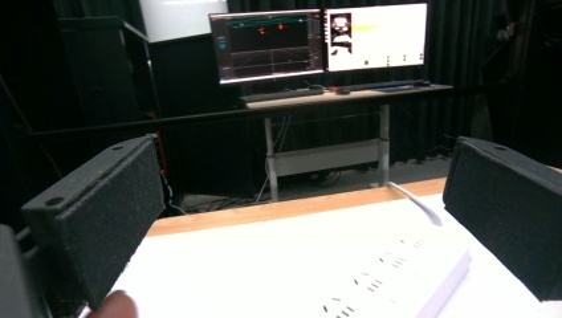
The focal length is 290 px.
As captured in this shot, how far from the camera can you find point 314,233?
399 millimetres

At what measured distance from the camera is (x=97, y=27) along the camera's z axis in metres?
1.262

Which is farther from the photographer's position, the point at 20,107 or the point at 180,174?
the point at 180,174

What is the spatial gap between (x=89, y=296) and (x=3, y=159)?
1.319 meters

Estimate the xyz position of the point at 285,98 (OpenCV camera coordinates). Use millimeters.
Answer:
(24, -330, 1570)

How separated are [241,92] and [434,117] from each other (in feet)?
6.106

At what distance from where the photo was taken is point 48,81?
1076 mm

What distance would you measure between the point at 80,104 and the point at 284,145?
1426mm

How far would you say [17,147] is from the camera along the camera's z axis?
102.3 centimetres

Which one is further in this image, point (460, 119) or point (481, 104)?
point (460, 119)

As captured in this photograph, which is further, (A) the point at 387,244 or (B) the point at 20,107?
(B) the point at 20,107

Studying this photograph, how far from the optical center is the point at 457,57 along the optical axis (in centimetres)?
245.3

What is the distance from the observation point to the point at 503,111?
4.263 ft

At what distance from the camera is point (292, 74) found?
1.723 meters

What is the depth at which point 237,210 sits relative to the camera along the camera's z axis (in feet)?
1.723

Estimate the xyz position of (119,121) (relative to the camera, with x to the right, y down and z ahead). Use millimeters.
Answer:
(-783, -185, 1390)

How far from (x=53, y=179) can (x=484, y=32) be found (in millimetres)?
3128
